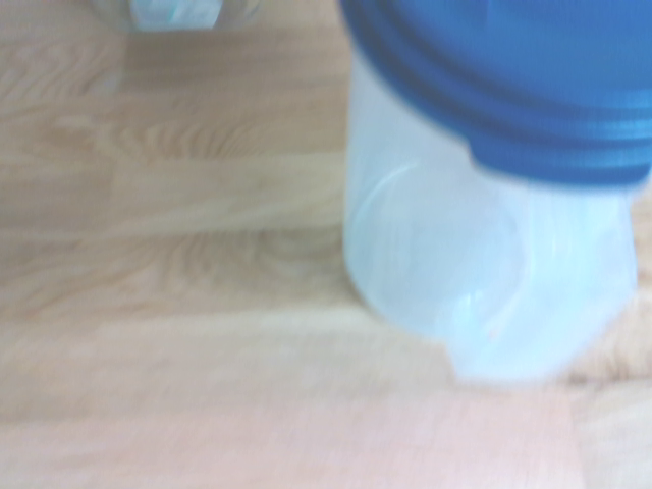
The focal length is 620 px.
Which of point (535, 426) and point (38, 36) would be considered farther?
point (38, 36)

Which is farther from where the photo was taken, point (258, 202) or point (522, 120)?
point (258, 202)

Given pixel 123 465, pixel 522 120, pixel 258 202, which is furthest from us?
pixel 258 202

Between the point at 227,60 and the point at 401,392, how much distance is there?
244mm

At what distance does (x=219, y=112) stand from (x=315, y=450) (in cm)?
21.6

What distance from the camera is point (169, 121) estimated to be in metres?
0.40

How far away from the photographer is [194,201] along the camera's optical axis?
373 mm

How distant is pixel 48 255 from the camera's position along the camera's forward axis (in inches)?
14.03

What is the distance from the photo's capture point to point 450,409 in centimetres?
32.6

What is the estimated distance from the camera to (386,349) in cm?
33.8

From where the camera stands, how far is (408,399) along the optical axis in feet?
1.07

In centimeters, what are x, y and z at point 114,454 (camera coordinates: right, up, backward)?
(-10.7, -10.8, -31.3)

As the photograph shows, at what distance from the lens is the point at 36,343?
1.100 feet

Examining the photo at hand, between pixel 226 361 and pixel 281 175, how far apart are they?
0.12m

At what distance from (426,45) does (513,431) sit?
0.771 feet

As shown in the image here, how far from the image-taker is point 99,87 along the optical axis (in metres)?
0.41

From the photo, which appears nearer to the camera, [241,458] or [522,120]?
[522,120]

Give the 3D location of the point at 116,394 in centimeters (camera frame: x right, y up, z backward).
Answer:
(-11.0, -8.1, -32.5)

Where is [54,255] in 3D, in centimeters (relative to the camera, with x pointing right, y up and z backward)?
(-15.6, -0.9, -35.7)

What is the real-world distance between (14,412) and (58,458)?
35mm

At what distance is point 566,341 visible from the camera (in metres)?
0.34

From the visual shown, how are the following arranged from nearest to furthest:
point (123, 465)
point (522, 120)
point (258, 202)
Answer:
point (522, 120)
point (123, 465)
point (258, 202)
